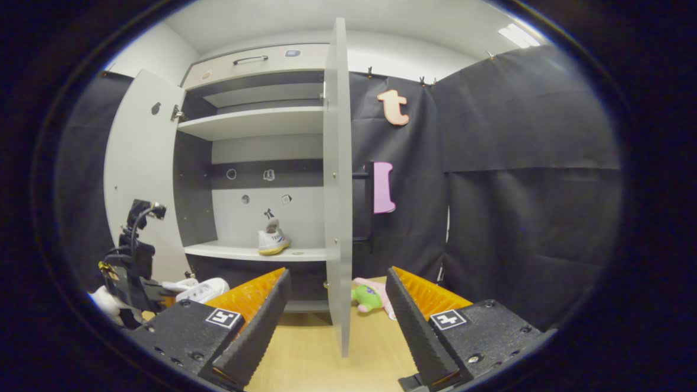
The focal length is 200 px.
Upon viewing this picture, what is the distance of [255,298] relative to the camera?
9.3 centimetres

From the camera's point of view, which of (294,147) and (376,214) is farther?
(376,214)

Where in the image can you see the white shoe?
[203,289]

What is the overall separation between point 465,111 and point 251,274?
1.355 m

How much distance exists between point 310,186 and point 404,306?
2.249 feet

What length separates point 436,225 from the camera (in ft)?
3.578

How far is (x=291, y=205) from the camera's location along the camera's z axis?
29.05 inches

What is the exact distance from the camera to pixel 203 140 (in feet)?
1.847

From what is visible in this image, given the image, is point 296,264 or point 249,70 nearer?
point 249,70

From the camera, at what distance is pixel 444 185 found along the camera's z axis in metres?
1.061

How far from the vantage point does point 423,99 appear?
1013 millimetres

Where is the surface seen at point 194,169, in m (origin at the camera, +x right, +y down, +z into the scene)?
(-0.551, -0.112, 0.513)

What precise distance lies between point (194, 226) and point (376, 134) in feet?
3.323

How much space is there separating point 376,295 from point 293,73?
0.946 metres

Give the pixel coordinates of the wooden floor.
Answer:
(312, 360)

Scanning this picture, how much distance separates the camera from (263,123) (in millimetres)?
521

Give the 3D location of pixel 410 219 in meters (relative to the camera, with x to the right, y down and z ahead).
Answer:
(0.366, 0.157, 1.076)

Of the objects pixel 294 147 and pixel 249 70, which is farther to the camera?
pixel 294 147

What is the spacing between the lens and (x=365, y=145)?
101.6 cm
